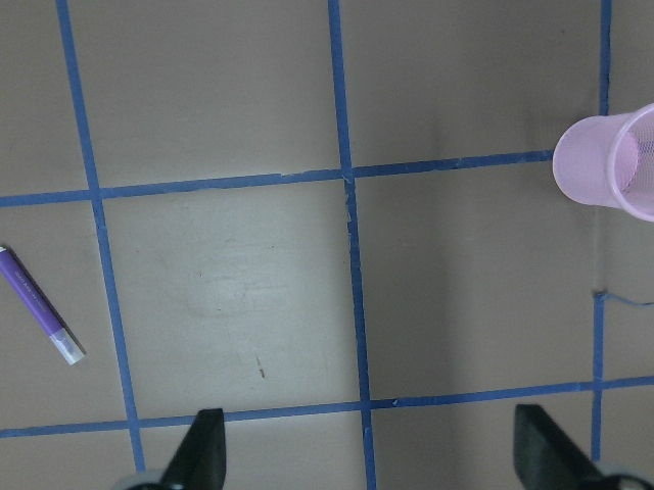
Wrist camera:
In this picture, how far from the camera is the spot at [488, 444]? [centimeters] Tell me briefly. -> Roughly 50.1 cm from the viewpoint.
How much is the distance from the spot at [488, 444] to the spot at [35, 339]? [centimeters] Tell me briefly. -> That's roughly 48.0 cm.
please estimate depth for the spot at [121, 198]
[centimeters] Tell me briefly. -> The camera is 45.1 cm from the spot at [121, 198].
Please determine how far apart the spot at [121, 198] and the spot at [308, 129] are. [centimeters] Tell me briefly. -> Around 19.0 cm.
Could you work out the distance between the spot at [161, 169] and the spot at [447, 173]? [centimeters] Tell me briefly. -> It comes to 26.9 cm.
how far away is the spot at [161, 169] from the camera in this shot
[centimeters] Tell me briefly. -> Estimated at 44.6 cm.
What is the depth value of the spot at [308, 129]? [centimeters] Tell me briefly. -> About 44.1 cm.
